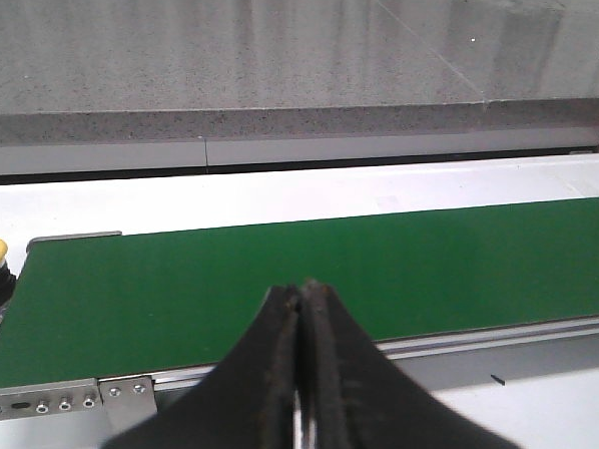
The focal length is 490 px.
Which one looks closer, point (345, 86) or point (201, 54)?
point (345, 86)

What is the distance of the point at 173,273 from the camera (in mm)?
413

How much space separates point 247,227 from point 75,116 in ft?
0.891

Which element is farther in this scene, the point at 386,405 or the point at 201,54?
the point at 201,54

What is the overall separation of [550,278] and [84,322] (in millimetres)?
380

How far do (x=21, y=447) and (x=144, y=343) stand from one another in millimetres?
119

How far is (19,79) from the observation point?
0.632 m

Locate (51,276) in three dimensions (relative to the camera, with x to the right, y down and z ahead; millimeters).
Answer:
(-202, 42, 405)

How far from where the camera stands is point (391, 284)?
0.413 m

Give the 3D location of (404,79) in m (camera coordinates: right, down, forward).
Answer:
(0.149, -0.206, 0.695)

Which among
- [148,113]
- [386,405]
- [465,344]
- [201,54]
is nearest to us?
[386,405]

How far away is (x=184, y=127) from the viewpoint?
60.5cm

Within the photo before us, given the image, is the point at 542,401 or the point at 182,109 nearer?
the point at 542,401

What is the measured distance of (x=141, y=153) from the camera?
626 millimetres

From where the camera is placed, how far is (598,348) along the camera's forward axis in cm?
46.1

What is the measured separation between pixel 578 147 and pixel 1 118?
0.785 metres

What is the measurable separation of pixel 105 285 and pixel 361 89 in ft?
1.385

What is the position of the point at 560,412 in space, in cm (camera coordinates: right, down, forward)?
(21.2, 15.2, 40.8)

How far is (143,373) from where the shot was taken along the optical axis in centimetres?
33.8

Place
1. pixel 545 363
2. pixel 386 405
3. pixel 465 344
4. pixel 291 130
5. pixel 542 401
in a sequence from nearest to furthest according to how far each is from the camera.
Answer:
pixel 386 405
pixel 465 344
pixel 542 401
pixel 545 363
pixel 291 130

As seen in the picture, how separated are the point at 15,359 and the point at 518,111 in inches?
25.04

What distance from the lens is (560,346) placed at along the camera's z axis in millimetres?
461

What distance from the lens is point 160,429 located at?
0.204ft
